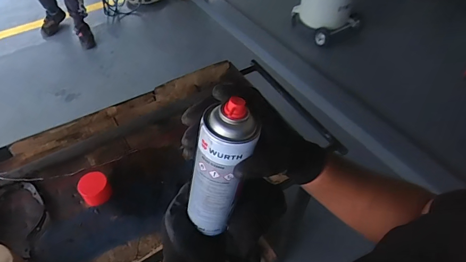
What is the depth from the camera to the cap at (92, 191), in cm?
77.5
